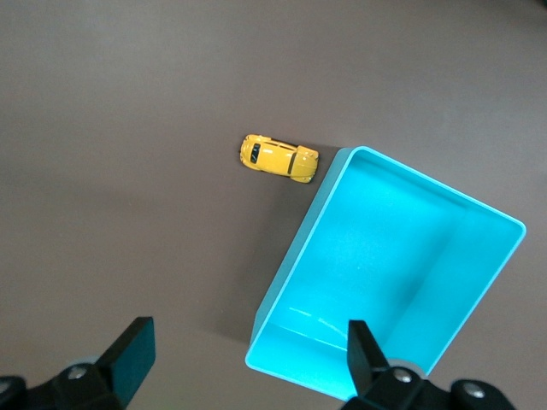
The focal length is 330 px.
Prompt: If the robot picked up the yellow car, would it need to carry it left or right to reach the turquoise bin near <394, 251>?
Response: Right.

Prompt: On screen, must the turquoise bin near <394, 251> move down or up to reach the yellow car?
Response: Up.

